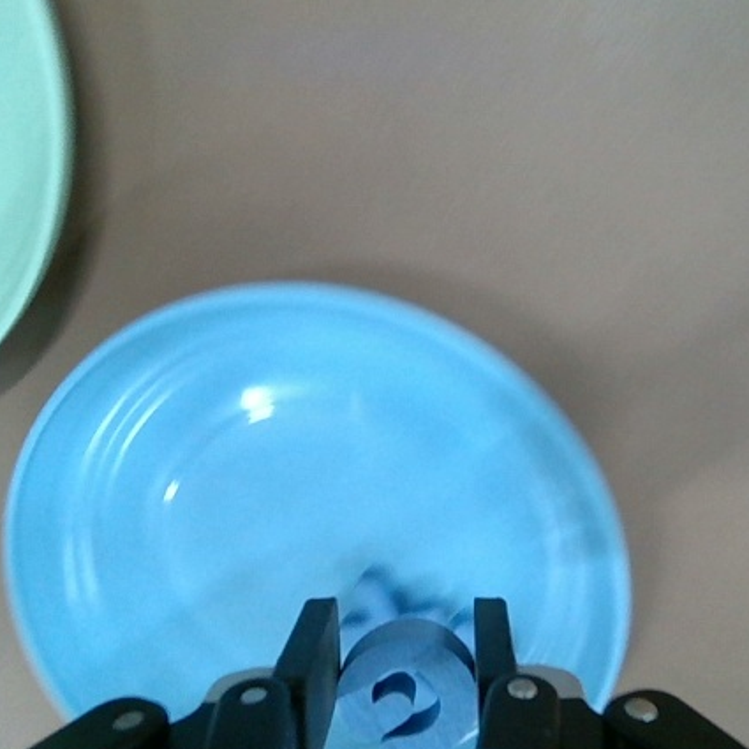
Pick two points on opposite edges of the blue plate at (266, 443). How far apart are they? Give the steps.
Real span ≈ 20.0 cm
Edges: (7, 506), (606, 489)
Span in the image = sqrt((606 - 7)^2 + (506 - 489)^2) = 599 px
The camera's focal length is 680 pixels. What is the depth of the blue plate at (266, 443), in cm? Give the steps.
Distance = focal length * real span / span in the image = 680 * 20.0 / 599 = 22.7 cm
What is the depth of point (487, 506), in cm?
22.8
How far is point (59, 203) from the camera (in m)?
0.207
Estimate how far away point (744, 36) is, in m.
0.187
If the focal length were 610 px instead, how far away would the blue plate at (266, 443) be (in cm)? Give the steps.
Distance = focal length * real span / span in the image = 610 * 20.0 / 599 = 20.4 cm
